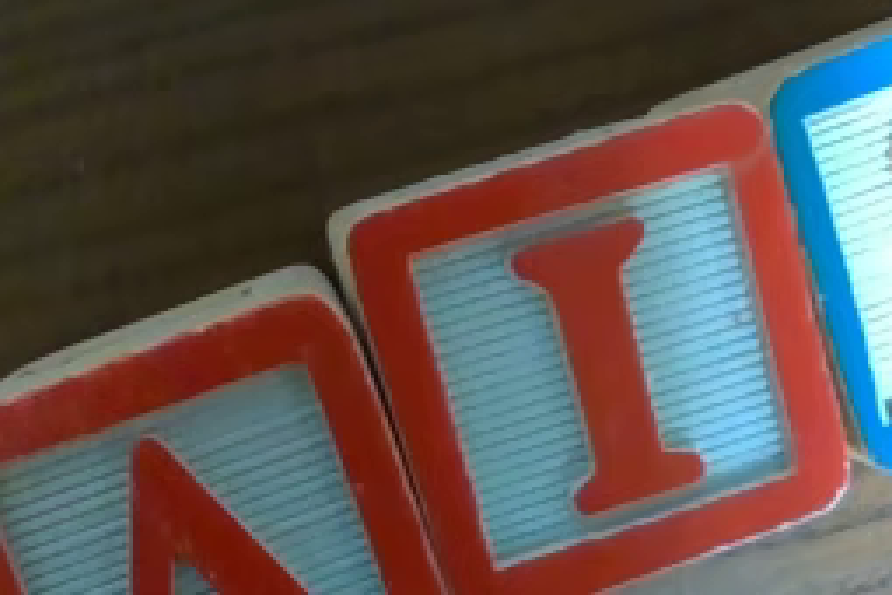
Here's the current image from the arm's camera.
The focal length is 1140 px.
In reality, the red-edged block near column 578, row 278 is 3.0 centimeters wide.
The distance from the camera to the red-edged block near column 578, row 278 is 7.7 centimeters.
